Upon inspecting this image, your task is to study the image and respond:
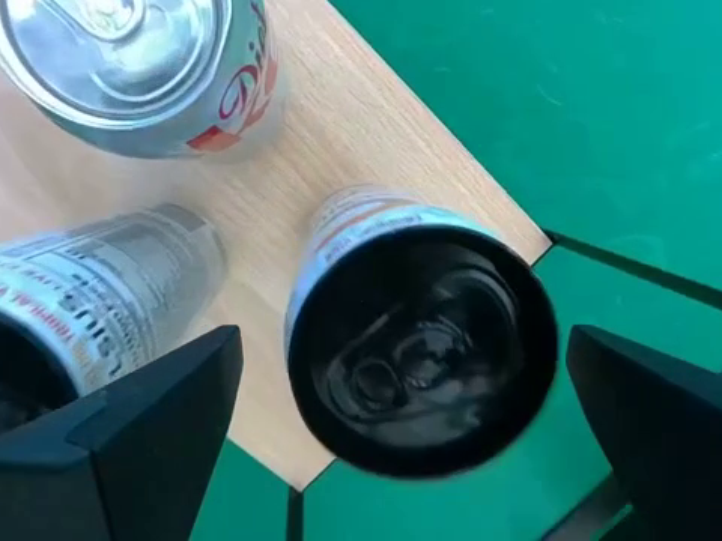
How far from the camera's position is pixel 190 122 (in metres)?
0.119

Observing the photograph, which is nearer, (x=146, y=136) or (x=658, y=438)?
(x=658, y=438)

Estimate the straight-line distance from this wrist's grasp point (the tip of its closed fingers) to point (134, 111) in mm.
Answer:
85

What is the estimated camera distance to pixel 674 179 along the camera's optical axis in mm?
300

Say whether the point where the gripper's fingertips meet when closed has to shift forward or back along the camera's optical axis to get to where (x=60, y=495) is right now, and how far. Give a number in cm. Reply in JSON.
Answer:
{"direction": "back", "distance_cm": 5.4}

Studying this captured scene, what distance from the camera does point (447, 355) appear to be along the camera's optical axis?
9.9 centimetres

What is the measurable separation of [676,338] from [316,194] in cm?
26.2

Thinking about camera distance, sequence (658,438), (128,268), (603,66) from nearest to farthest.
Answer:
1. (658,438)
2. (128,268)
3. (603,66)

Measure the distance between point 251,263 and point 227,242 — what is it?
1.5cm

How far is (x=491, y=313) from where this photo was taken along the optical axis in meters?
0.098

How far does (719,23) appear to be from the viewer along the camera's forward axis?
0.279 m

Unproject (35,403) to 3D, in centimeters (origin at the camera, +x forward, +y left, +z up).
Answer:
(9.2, 6.1, -2.5)

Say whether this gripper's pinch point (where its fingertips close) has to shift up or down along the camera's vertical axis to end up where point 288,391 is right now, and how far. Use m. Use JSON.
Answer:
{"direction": "down", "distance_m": 0.045}

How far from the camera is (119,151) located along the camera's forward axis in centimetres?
12.5

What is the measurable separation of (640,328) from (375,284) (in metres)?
0.292

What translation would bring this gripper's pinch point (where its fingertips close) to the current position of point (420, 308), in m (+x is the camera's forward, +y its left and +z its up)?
(-0.012, 0.001, 0.011)

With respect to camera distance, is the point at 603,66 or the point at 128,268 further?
the point at 603,66

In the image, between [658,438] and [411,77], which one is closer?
[658,438]

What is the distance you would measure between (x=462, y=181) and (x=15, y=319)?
0.200 m

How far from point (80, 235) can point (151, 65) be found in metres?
0.052

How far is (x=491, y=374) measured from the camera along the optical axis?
0.328 ft

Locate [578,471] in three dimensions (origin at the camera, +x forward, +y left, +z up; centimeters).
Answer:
(34.2, -15.4, -14.2)

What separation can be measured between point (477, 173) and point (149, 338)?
17.7 cm

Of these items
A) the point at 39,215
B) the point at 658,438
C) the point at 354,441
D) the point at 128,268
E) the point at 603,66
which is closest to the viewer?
the point at 658,438

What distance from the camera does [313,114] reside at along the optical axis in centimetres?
23.3

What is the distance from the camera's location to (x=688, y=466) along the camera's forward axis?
73mm

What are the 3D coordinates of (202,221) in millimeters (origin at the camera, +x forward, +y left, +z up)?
(230, 74, 23)
